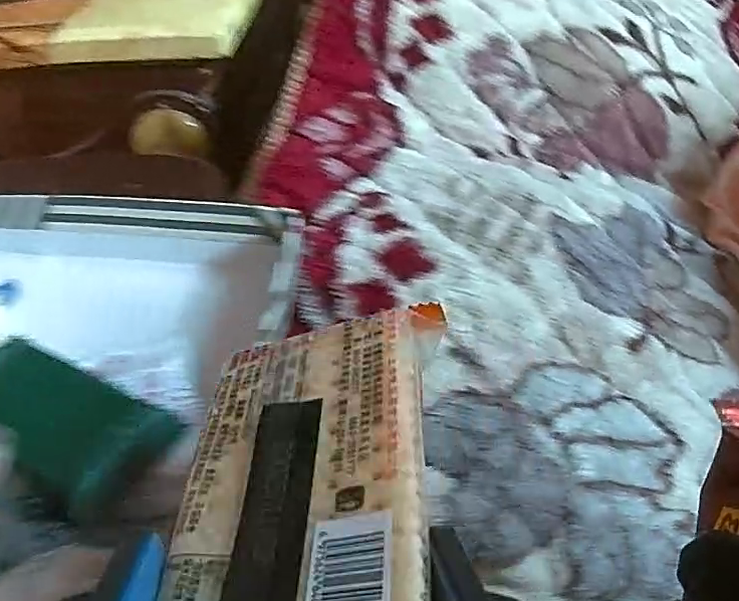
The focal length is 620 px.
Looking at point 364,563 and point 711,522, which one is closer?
point 364,563

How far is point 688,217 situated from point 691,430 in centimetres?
23.3

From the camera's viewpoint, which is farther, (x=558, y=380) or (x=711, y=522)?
(x=558, y=380)

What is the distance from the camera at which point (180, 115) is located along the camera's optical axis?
1.799ft

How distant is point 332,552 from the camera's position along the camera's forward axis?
0.343 feet

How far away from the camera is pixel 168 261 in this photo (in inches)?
11.27

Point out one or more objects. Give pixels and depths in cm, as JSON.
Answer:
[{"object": "dark green packet", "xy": [54, 430], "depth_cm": 18.7}, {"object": "cracker packet", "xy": [300, 546], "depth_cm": 10.7}, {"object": "wooden cabinet", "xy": [14, 23], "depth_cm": 49.6}, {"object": "floral blanket", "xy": [546, 214], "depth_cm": 37.0}]

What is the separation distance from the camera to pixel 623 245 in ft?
1.225

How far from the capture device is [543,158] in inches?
17.61

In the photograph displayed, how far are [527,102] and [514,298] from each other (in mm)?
212

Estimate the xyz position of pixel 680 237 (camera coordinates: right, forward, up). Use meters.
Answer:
(0.219, 0.395, 0.049)

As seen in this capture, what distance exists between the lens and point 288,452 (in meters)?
0.129

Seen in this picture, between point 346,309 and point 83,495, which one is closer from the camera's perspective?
point 83,495

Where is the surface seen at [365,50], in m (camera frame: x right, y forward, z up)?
(0.002, 0.456, 0.195)

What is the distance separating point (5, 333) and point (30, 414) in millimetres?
74

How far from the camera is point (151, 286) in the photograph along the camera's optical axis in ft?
0.903

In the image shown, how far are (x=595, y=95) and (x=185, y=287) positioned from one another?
354 mm

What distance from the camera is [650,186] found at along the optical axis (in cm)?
45.6
